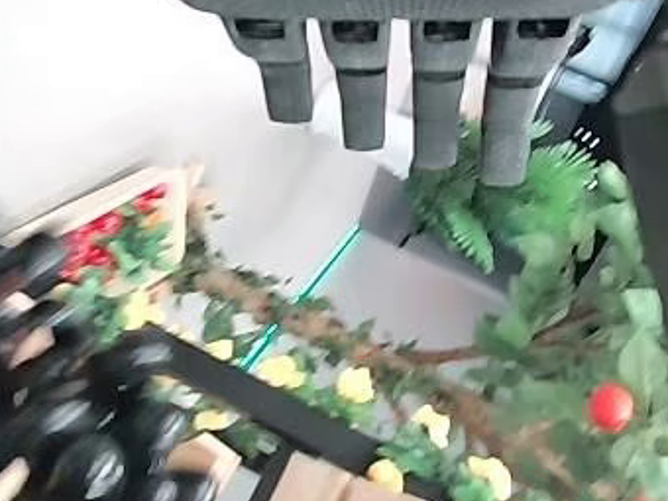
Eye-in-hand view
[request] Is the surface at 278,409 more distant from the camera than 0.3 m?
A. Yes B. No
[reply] A.
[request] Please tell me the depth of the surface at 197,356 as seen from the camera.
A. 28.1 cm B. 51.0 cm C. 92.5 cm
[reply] B.
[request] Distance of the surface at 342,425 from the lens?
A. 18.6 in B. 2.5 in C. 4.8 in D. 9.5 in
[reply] A.
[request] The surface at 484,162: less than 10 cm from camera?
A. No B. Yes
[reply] A.
